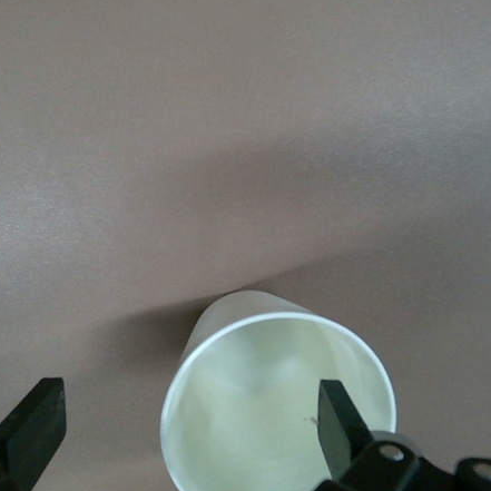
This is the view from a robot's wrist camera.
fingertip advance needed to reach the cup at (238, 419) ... 0.04 metres
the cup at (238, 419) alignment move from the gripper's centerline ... Right: 0.02 metres, down: 0.03 metres
